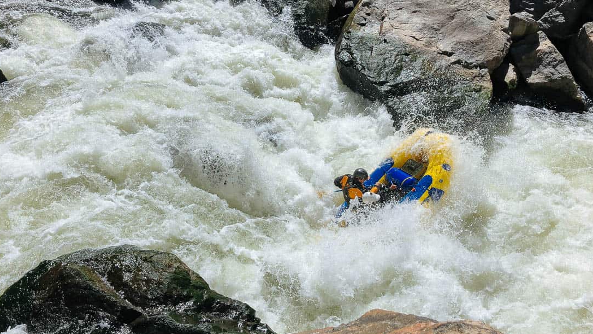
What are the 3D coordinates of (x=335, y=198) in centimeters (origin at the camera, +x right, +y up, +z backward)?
(50, -40, -622)

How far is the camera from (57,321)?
3.50 meters

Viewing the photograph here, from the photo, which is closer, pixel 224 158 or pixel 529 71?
pixel 224 158

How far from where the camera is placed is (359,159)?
23.0ft

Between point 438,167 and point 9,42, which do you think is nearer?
point 438,167

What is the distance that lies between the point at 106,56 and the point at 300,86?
3.41m

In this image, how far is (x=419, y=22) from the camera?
27.9ft

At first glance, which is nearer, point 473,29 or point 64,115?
point 64,115

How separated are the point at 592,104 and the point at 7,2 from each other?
11065 millimetres

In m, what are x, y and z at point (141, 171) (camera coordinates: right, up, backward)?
(-1.91, -0.05, -5.99)

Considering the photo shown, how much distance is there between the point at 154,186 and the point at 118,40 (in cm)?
425

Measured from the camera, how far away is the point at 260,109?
298 inches

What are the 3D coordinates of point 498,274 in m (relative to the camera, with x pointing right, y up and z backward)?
(2.11, -1.12, -5.09)

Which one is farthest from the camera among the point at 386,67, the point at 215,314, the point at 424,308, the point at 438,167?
the point at 386,67

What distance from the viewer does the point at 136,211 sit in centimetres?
543

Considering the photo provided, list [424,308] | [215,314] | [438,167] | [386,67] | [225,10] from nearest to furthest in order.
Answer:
[215,314] < [424,308] < [438,167] < [386,67] < [225,10]

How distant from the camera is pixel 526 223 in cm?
573

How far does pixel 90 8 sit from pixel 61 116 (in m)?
4.56

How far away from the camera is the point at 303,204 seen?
20.0 feet

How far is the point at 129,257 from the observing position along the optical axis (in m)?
3.90

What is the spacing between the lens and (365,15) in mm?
8718

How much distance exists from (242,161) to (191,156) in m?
0.66

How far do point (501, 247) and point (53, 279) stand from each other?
452 cm
